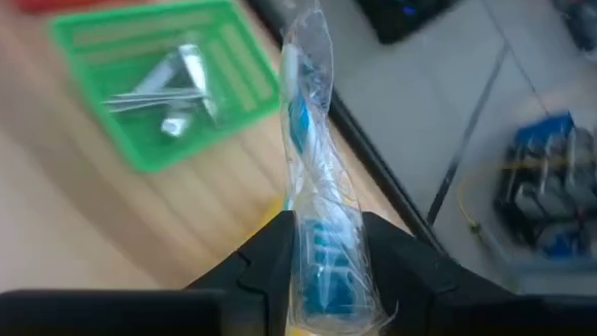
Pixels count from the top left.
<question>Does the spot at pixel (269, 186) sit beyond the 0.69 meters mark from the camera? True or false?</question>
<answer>False.</answer>
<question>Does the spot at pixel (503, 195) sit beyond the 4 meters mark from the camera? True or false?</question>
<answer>False.</answer>
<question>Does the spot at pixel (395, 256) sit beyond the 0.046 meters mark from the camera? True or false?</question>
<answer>True.</answer>
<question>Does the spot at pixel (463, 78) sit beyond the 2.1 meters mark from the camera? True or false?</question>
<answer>True.</answer>
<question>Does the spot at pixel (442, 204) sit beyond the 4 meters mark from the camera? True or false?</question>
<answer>False.</answer>
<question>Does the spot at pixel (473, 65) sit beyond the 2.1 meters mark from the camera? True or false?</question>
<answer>True.</answer>
